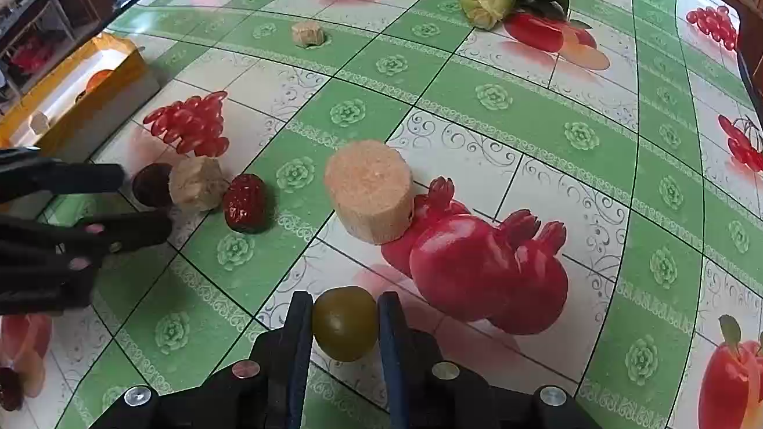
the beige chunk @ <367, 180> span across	3.3 cm
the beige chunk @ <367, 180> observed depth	14.1 cm
